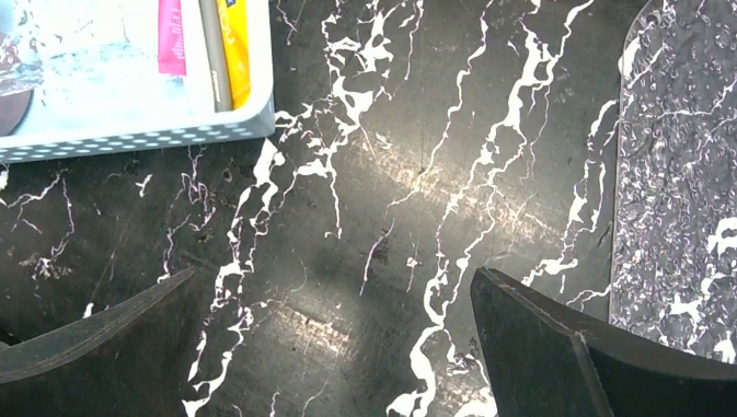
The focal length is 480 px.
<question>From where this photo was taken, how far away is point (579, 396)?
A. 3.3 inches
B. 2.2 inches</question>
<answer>A. 3.3 inches</answer>
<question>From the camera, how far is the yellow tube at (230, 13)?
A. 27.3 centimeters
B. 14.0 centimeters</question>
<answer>A. 27.3 centimeters</answer>
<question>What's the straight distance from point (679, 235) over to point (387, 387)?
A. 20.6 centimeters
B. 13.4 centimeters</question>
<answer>A. 20.6 centimeters</answer>
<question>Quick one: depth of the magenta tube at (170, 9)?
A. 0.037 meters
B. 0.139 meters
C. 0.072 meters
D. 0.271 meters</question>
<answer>D. 0.271 meters</answer>
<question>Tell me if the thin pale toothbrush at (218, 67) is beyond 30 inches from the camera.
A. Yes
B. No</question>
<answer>B. No</answer>
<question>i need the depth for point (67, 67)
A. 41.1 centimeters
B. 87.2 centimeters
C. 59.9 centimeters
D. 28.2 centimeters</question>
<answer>D. 28.2 centimeters</answer>
